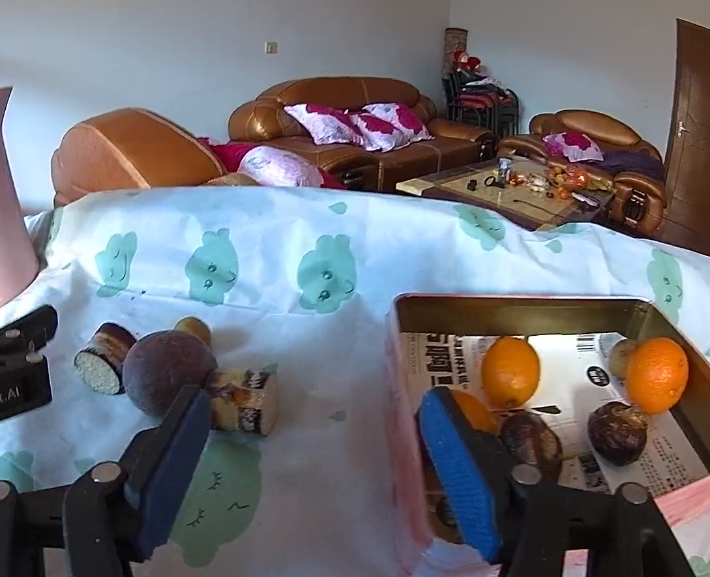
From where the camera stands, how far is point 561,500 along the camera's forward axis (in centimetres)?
6.6

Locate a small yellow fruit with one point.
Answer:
(195, 330)

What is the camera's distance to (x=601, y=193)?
6.204 feet

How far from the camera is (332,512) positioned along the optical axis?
15.5 cm

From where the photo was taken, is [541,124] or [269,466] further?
[541,124]

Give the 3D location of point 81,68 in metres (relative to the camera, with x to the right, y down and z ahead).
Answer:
(-1.456, -1.223, 1.559)

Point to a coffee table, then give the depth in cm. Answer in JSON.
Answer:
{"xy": [524, 192], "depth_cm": 170.4}

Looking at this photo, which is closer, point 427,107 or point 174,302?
point 174,302

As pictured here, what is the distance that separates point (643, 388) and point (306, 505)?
200mm

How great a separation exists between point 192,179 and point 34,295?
2.909 feet

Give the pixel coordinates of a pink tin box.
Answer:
(694, 360)

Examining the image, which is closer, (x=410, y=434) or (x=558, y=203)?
(x=410, y=434)

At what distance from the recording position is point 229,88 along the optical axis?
7.715 feet

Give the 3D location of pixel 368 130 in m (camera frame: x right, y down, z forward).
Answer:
(0.106, -1.038, 2.505)

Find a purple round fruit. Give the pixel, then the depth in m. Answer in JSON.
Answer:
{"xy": [169, 373], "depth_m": 0.171}

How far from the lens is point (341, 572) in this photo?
13.1 cm

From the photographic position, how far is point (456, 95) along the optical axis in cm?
371.1

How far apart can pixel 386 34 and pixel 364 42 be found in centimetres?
34.2

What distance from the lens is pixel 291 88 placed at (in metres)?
2.490

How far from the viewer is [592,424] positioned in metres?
0.183

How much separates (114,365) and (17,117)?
2.214 meters

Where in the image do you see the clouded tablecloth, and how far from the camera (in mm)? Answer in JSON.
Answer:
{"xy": [309, 518], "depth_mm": 151}
